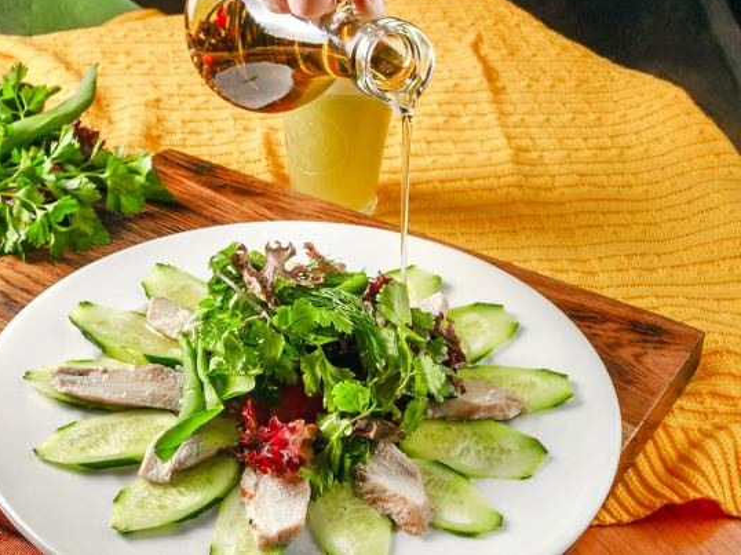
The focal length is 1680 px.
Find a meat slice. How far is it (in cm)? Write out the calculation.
Location: (121, 384)
Edges: (50, 379), (182, 389)
Apparent span = sqrt((182 - 50)**2 + (389 - 379)**2) = 132 px
Physical span ~ 5.9 cm
Distance = focal length * physical span / apparent span = 1680 * 5.9 / 132 = 75.1 cm
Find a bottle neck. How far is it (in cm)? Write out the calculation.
Location: (383, 57)
Edges: (331, 14), (423, 90)
Apparent span = sqrt((423 - 331)**2 + (90 - 14)**2) = 119 px
Physical span ~ 5.6 cm
Distance = focal length * physical span / apparent span = 1680 * 5.6 / 119 = 79.1 cm
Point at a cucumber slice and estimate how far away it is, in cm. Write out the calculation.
Location: (477, 448)
Edges: (405, 438), (544, 457)
Apparent span = sqrt((544 - 405)**2 + (457 - 438)**2) = 140 px
Physical span ~ 6.1 cm
Distance = focal length * physical span / apparent span = 1680 * 6.1 / 140 = 73.2 cm
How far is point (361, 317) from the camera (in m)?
0.73
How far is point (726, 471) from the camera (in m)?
0.81
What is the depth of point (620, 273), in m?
0.99
